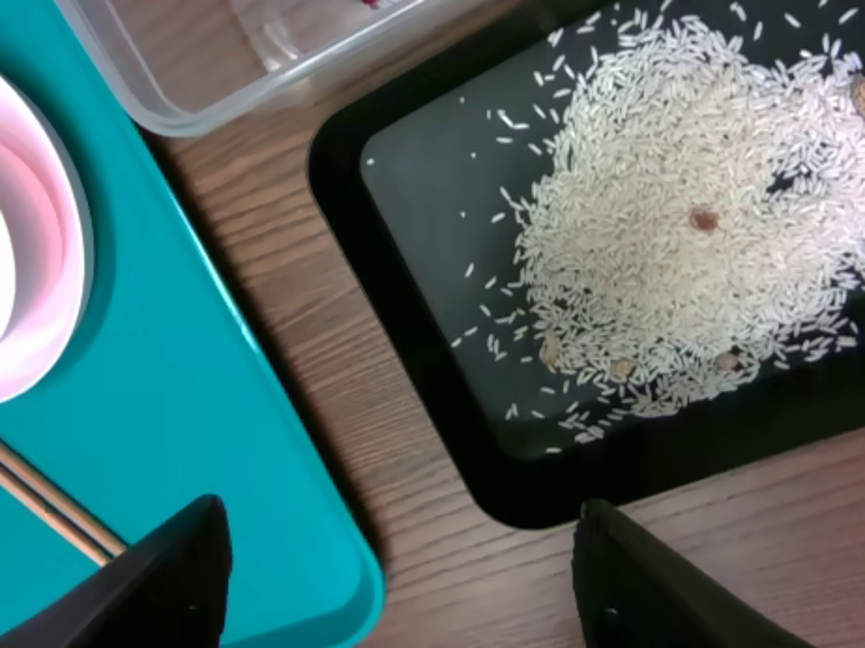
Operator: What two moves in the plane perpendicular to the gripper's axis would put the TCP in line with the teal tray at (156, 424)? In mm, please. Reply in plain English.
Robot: To center the teal tray at (156, 424) on the tool axis, the gripper moves 130 mm left and 118 mm down.
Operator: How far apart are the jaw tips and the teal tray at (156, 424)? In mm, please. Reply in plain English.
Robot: The teal tray sits 261 mm from the gripper's fingertips.
